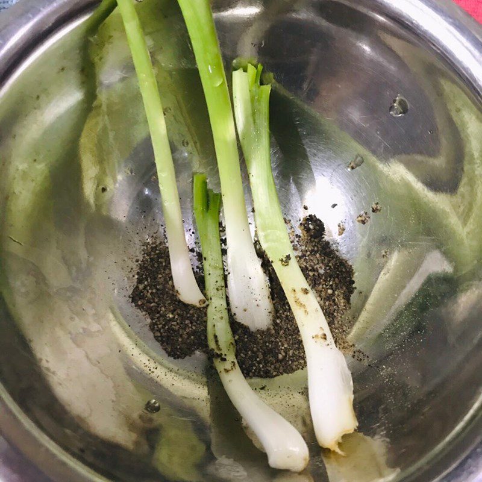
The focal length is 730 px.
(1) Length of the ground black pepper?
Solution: 0.068 m.
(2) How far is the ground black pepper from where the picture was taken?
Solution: 0.226 m.
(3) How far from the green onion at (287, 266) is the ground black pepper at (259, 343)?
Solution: 0.026 m.
